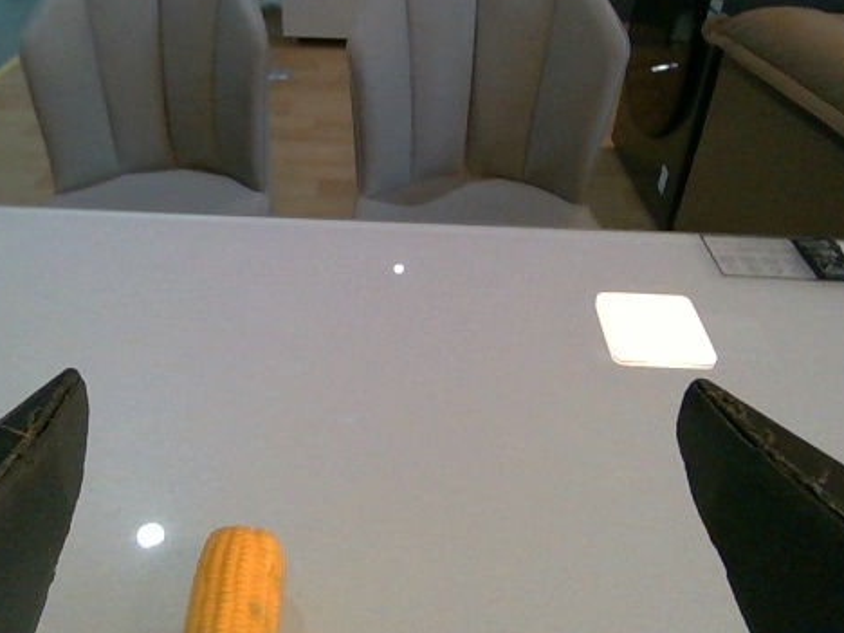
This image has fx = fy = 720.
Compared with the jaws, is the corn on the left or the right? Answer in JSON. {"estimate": "left"}
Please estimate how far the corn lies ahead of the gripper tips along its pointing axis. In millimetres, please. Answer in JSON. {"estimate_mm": 159}
